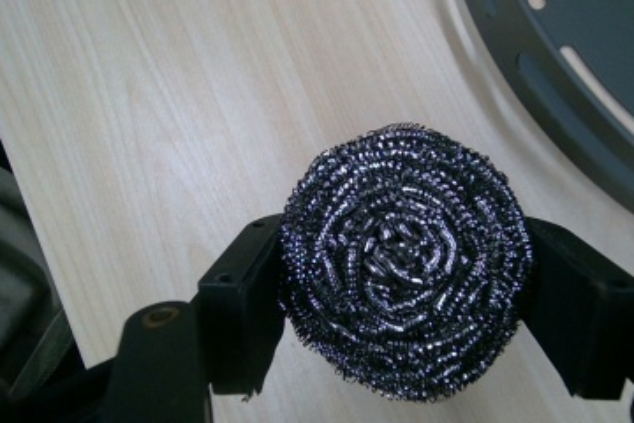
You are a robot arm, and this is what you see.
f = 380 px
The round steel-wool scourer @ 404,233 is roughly 55 millimeters across.
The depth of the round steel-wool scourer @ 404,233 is 78 millimeters.
